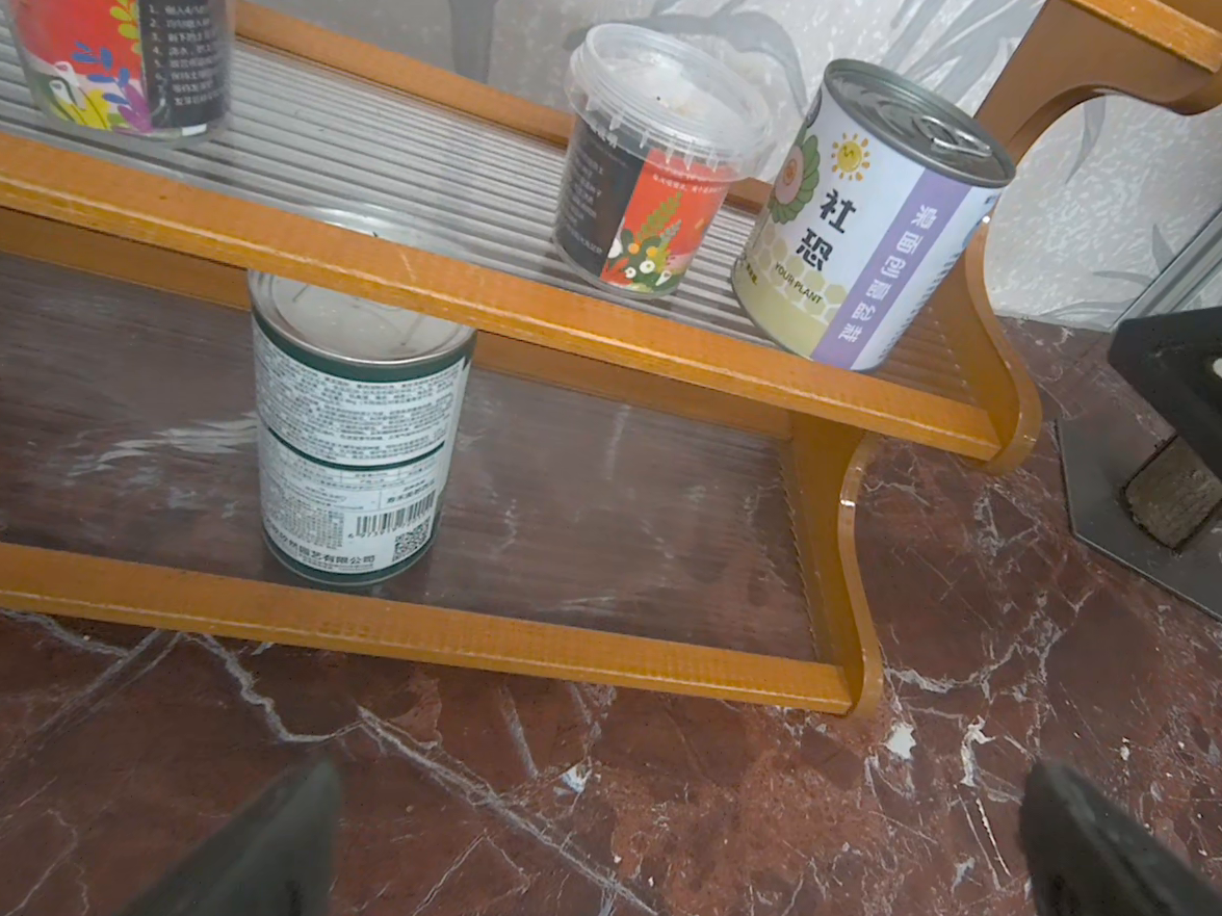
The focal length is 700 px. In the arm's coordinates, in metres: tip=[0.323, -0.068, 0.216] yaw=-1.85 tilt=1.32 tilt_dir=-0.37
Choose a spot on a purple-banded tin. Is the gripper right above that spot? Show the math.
Purple-banded tin: pixel (895, 173)
Spot straight below the gripper: below the picture
Error right in the picture ≈ 0.065 m
Error up in the picture ≈ 0.176 m
Picture right, in the arm's axes = (cos(yaw), sin(yaw)) = (cos(-1.85), sin(-1.85)) = (-0.276, -0.961)
Picture up, in the arm's axes = (-sin(yaw), cos(yaw)) = (0.961, -0.276)
Move = error right × picture right + error up × picture up = 0.065 × (-0.276, -0.961) + 0.176 × (0.961, -0.276) = (0.151, -0.111) m
Goal = tip + move = (0.323, -0.068) + (0.151, -0.111) = (0.474, -0.179) m
Distance to move = √(0.151² + (-0.111)²) = 0.187 m
Lined up (within 0.02 m)? 0.187 ≥ 0.02, so no
